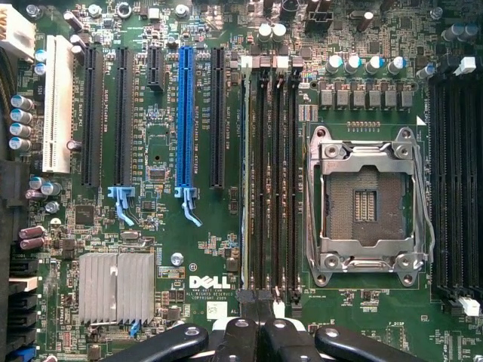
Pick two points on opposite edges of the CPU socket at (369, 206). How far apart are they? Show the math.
True size ≈ 8.4 cm
Endpoints: (369, 141), (369, 272)
Apparent size = 272 − 141 = 131 px
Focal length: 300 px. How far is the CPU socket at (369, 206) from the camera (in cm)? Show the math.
Distance = focal length × true size ÷ apparent size = 300 × 8.4 ÷ 131 = 19.2 cm
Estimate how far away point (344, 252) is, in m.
0.187
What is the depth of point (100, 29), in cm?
19.9
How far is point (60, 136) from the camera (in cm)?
18.6
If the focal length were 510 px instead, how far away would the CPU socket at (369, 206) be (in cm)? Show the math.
Distance = focal length × true size ÷ apparent size = 510 × 8.4 ÷ 131 = 32.7 cm
